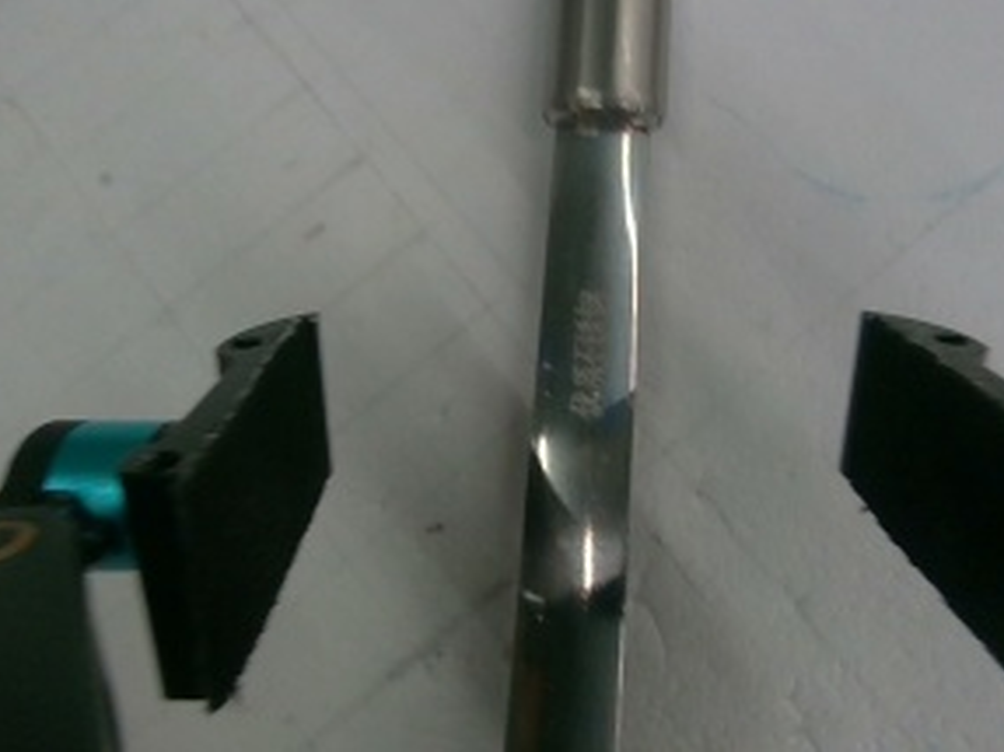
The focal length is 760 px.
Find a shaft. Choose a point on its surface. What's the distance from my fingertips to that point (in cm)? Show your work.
Where the fingertips would meet: at (566, 375), depth ≈ 11.2 cm
Shaft: at (606, 99), depth ≈ 13.3 cm
Forward = object depth - fingertip depth = 13.3 - 11.2 = 2.1 cm
Right of the fingertips ≈ 0.9 cm
Down from the fingertips ≈ -4.7 cm
Straight-line distance = √(forward² + right² + down²) = √(2.1² + 0.9² + (-4.7)²) = 5.2 cm
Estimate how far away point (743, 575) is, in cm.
13.0
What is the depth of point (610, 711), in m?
0.122
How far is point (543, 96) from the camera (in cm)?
14.3
